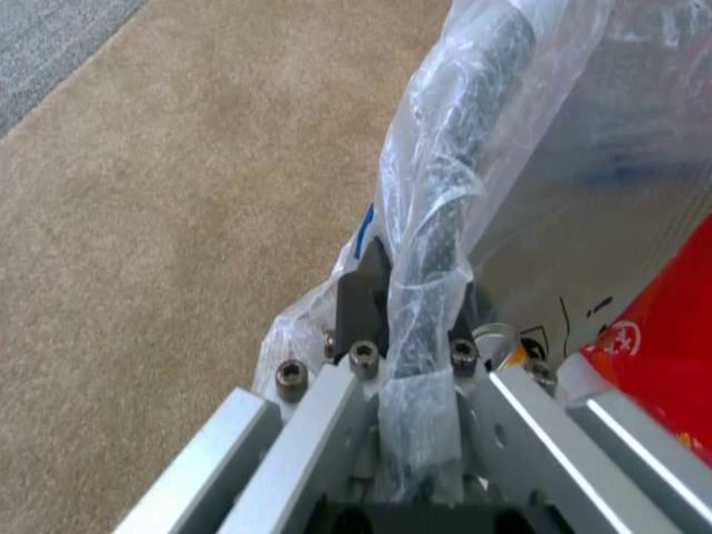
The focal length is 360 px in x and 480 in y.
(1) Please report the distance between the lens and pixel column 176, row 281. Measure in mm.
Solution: 375
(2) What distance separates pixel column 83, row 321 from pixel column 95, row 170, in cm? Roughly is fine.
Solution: 15
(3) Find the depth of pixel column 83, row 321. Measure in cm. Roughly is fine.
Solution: 34
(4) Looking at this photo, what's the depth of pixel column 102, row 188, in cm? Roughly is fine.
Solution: 41
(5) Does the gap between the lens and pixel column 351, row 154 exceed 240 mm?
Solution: Yes
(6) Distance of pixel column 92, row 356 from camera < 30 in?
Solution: Yes
